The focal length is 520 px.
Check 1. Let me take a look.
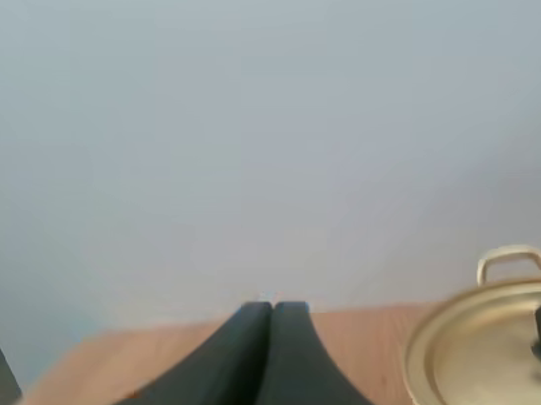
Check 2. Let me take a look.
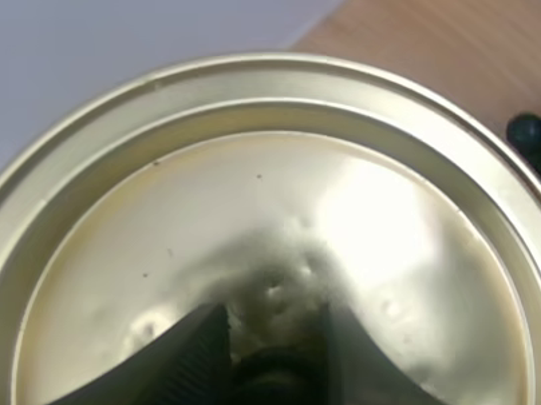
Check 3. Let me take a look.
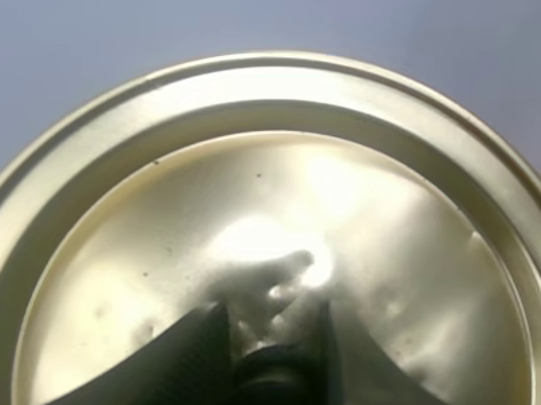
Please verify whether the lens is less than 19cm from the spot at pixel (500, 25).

no

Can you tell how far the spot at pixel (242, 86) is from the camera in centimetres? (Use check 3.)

14.5

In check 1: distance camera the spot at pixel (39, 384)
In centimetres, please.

51.4

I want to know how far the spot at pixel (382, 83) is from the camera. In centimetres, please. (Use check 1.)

43.2

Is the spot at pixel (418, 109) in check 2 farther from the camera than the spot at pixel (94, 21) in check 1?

no

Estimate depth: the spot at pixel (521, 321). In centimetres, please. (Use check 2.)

13.8

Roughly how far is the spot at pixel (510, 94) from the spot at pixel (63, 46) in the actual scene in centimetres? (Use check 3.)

35.6

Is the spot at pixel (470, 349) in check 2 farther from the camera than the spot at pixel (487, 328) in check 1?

no

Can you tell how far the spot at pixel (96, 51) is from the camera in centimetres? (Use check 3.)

26.0

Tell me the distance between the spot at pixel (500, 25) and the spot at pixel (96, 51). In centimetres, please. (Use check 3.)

29.6

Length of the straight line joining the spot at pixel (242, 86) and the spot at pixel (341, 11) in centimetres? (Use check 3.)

19.5

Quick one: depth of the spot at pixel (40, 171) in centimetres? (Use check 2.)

14.8

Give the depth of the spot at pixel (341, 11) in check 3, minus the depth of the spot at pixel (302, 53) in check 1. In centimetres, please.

-12.5

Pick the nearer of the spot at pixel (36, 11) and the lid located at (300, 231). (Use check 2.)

lid located at (300, 231)

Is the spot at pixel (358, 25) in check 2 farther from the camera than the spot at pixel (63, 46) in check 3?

yes

